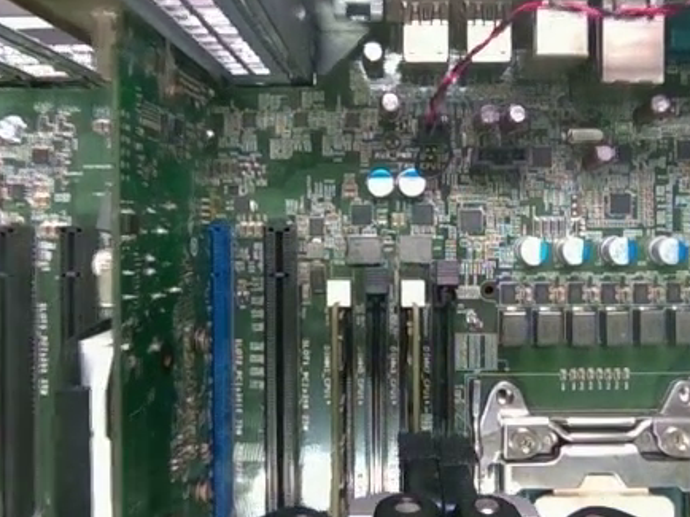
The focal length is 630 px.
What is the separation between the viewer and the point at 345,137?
192 millimetres

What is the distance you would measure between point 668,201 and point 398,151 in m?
0.085

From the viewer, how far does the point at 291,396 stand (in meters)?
0.195

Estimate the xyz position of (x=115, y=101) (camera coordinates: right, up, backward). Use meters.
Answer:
(-0.045, 0.031, -0.126)

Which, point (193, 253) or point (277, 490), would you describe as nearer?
point (193, 253)

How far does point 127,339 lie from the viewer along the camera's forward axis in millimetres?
130

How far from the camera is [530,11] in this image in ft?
0.542

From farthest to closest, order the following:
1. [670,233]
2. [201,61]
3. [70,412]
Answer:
1. [670,233]
2. [201,61]
3. [70,412]

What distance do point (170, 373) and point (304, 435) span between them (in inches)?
2.31

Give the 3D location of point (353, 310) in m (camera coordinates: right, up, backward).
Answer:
(0.003, -0.016, -0.191)

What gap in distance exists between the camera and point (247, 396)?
199 mm

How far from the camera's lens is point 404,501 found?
0.124 meters

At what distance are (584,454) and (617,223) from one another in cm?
7.0

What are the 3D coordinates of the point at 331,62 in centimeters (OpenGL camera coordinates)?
(-0.4, 6.0, -19.1)

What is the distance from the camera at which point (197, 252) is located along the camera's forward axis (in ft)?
0.571

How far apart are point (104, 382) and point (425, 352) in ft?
0.307

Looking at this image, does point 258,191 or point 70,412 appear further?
point 258,191

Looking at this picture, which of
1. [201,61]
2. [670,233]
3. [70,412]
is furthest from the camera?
[670,233]

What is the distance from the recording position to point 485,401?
19.3 centimetres

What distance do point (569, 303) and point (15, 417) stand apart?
0.562 feet

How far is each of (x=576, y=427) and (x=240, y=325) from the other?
4.18 inches

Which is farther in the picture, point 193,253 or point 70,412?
point 193,253

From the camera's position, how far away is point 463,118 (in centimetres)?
18.9
